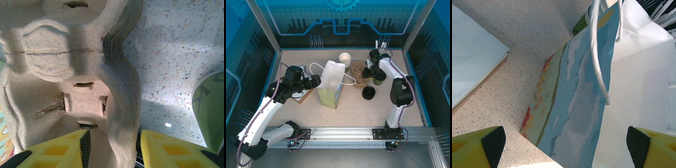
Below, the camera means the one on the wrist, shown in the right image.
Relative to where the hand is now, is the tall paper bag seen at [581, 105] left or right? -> Right
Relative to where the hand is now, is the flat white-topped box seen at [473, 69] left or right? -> Left
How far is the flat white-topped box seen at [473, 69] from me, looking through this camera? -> Approximately 25.4 cm
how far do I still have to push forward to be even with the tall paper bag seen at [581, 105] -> Approximately 5.5 cm
